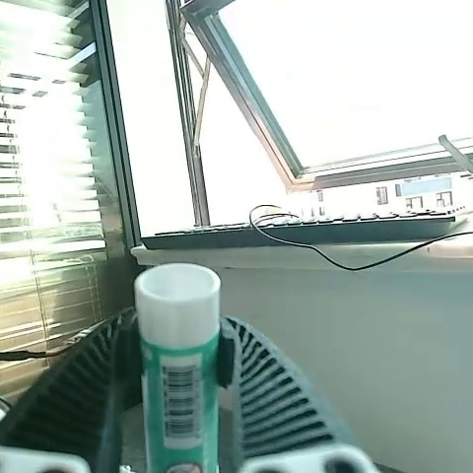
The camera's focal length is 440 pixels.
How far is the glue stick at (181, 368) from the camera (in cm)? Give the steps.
Actual size ≈ 1.9 cm
Edges: (143, 368), (216, 368)
Size in pixels = 216 − 143 = 73 px
Distance = focal length × actual size ÷ size in pixels = 440 × 1.9 ÷ 73 = 11.5 cm
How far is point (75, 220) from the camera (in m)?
0.801
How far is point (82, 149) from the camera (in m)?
0.815
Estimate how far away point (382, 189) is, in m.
0.993
